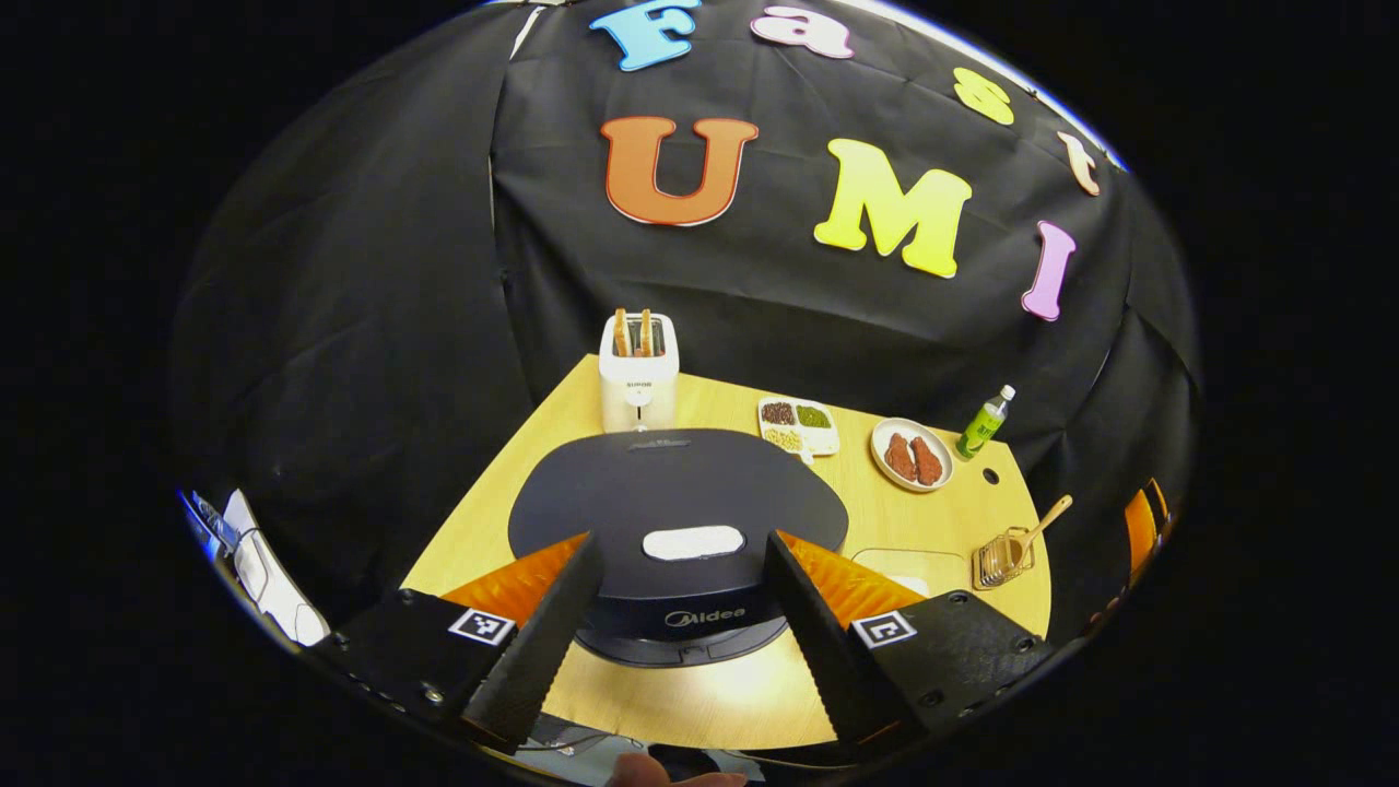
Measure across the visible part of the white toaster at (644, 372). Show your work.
True span ≈ 10.9 cm
Edge pixels: (600, 372), (678, 372)
Span in the image = 678 - 600 = 78 px
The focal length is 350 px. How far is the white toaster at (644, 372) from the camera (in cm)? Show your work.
Distance from the camera = focal length · true span / span in the image = 350 · 10.9 / 78 = 48.9 cm
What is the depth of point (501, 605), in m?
0.078
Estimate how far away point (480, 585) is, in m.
0.086
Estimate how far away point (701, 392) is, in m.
0.683
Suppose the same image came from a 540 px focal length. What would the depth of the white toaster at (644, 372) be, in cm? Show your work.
Distance from the camera = focal length · true span / span in the image = 540 · 10.9 / 78 = 75.5 cm
